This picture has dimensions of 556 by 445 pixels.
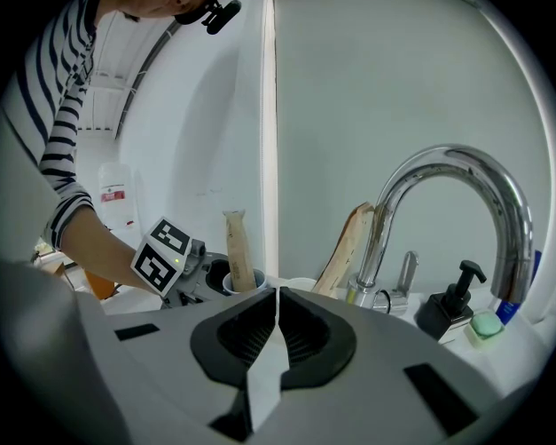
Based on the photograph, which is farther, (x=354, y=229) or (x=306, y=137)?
(x=306, y=137)

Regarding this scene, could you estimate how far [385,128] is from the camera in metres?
0.249

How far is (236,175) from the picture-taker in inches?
12.25

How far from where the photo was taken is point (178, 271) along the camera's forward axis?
0.142 m

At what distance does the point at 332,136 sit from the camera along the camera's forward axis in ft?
1.024

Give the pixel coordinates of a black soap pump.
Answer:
[450, 309]

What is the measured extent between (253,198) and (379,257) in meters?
0.310

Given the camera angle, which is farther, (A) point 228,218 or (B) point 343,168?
(B) point 343,168

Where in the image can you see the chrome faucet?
[456, 172]

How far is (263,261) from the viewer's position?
420mm

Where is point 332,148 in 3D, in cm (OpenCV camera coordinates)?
(14.6, -19.9, 31.9)

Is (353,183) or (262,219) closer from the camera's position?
(353,183)

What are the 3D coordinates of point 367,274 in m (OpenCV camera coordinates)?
(0.112, 0.065, 0.144)

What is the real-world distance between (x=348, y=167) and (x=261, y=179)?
23.8 centimetres

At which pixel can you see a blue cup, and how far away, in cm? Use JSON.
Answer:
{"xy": [230, 283], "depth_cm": 22.2}

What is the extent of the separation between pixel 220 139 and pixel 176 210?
0.304 m

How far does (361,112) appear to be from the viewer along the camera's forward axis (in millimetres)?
265

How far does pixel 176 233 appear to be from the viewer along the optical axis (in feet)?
0.582

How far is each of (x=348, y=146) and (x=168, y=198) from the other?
0.638 metres

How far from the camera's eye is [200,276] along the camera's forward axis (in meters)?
0.182
